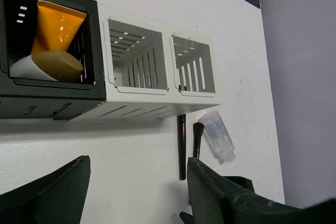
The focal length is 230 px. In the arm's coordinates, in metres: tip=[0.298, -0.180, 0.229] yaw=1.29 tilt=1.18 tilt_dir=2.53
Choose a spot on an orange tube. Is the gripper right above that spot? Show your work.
Orange tube: at (55, 27)
Where the gripper would land: (47, 170)
Gap right in the picture ≈ -0.035 m (as if seen from straight overhead; perspective puts the point's pixel right of the landing spot)
Gap up in the picture ≈ 0.135 m
Picture right, in the arm's axes = (cos(yaw), sin(yaw)) = (cos(1.29), sin(1.29)) = (0.277, 0.961)
Picture up, in the arm's axes = (-sin(yaw), cos(yaw)) = (-0.961, 0.277)
Move = gap right × picture right + gap up × picture up = -0.035 × (0.277, 0.961) + 0.135 × (-0.961, 0.277) = (-0.139, 0.004) m
New position = tip + move = (0.298, -0.180) + (-0.139, 0.004) = (0.159, -0.176) m
Distance to move = √((-0.139)² + 0.004²) = 0.139 m
Lined up (within 0.02 m)? 0.139 ≥ 0.02, so no
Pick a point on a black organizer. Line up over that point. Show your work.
Black organizer: at (32, 104)
Where the gripper would land: (47, 170)
Gap right in the picture ≈ -0.046 m
Gap up in the picture ≈ 0.058 m
Picture right, in the arm's axes = (cos(yaw), sin(yaw)) = (cos(1.29), sin(1.29)) = (0.277, 0.961)
Picture up, in the arm's axes = (-sin(yaw), cos(yaw)) = (-0.961, 0.277)
Move = gap right × picture right + gap up × picture up = -0.046 × (0.277, 0.961) + 0.058 × (-0.961, 0.277) = (-0.068, -0.028) m
New position = tip + move = (0.298, -0.180) + (-0.068, -0.028) = (0.230, -0.208) m
Distance to move = √((-0.068)² + (-0.028)²) = 0.074 m
Lined up before the move (within 0.02 m)? 0.074 ≥ 0.02, so no
